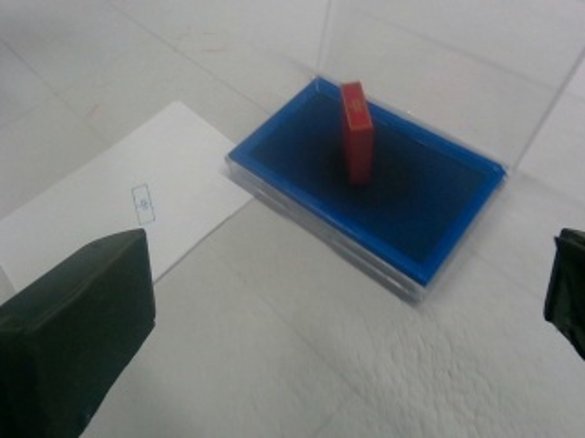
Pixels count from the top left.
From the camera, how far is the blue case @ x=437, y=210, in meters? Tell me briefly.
The estimated depth of the blue case @ x=437, y=210 from the camera is 0.199 meters.
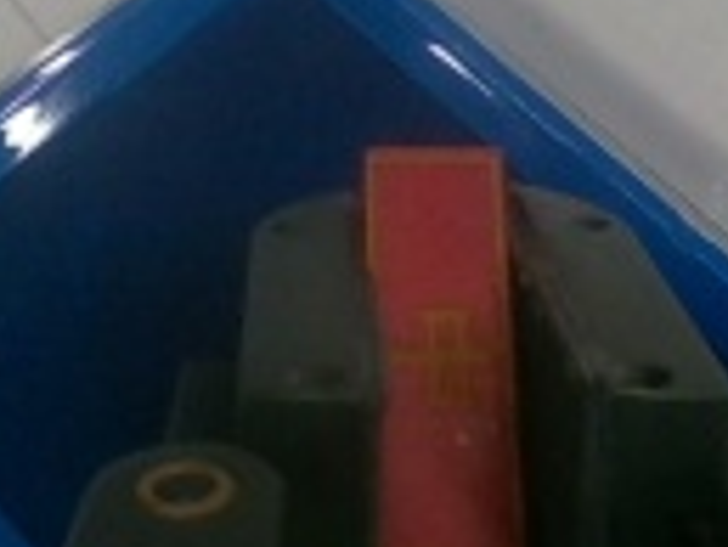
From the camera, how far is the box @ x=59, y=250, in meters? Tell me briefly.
The estimated depth of the box @ x=59, y=250 from the camera is 0.133 meters.
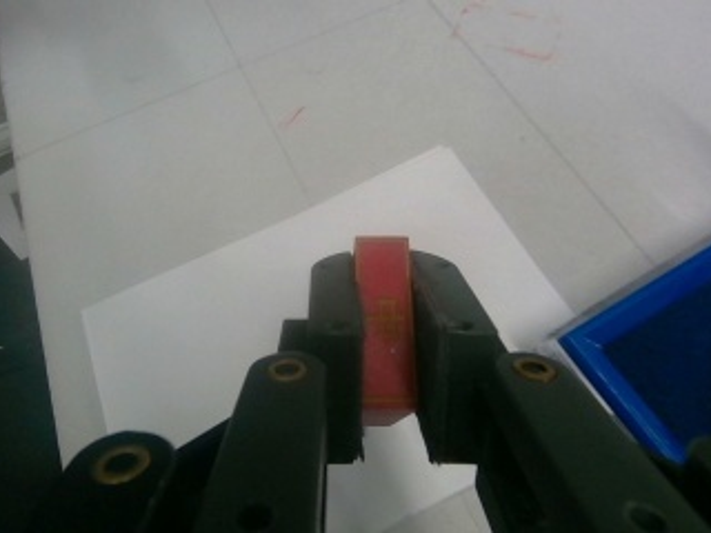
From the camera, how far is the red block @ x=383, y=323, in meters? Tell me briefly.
The estimated depth of the red block @ x=383, y=323 from the camera is 0.092 meters.
